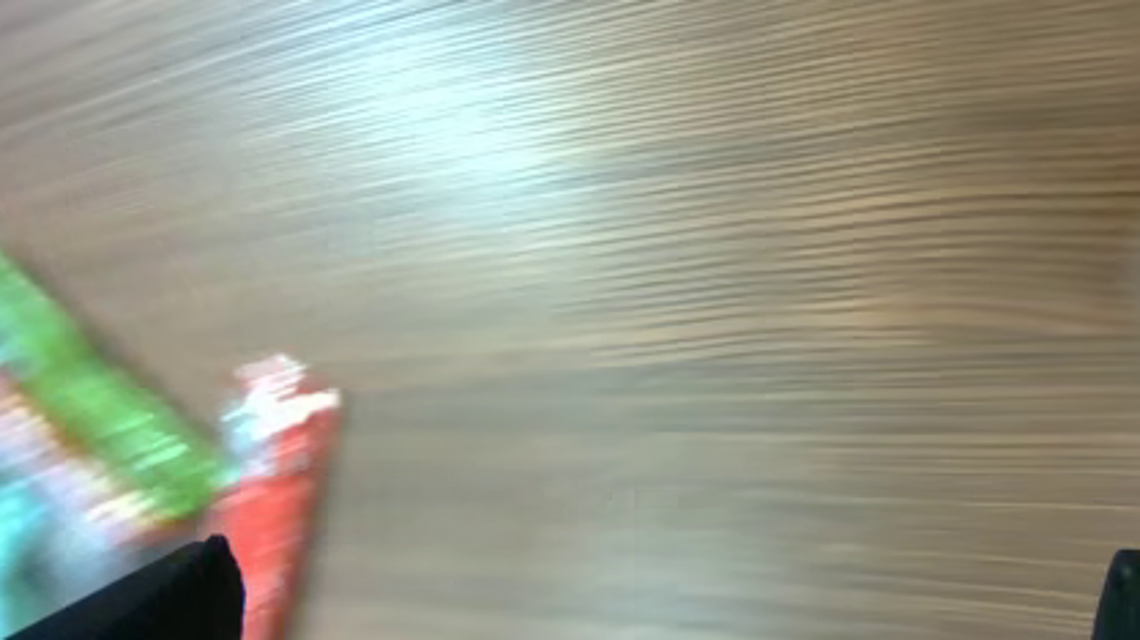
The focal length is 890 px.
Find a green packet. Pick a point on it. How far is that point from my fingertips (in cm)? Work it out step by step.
Where the fingertips would meet: pixel (667, 591), depth ≈ 9.5 cm
Green packet: pixel (105, 408), depth ≈ 32.6 cm
Ahead = object depth - fingertip depth = 32.6 - 9.5 = 23.1 cm
Right of the fingertips ≈ -20.9 cm
Down from the fingertips ≈ 1.8 cm
Distance = √(ahead² + right² + down²) = √(23.1² + (-20.9)² + 1.8²) = 31.2 cm
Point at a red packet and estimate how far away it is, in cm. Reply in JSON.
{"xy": [280, 422], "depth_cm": 30.8}
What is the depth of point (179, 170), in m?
0.301
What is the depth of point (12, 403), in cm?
32.6
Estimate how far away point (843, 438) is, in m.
0.232
